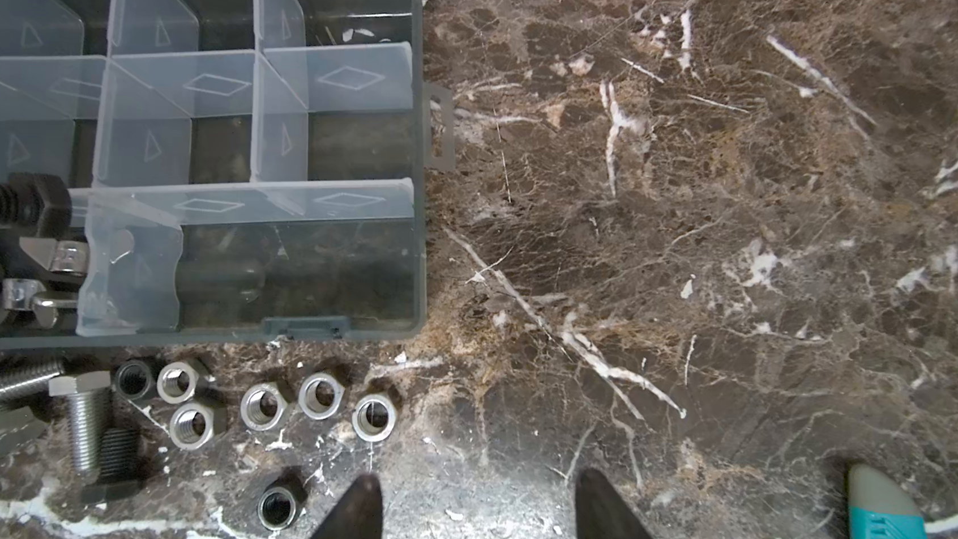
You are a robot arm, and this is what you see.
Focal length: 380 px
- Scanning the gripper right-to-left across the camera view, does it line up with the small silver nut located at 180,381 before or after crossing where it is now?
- after
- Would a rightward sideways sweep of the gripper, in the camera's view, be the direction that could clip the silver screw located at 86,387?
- no
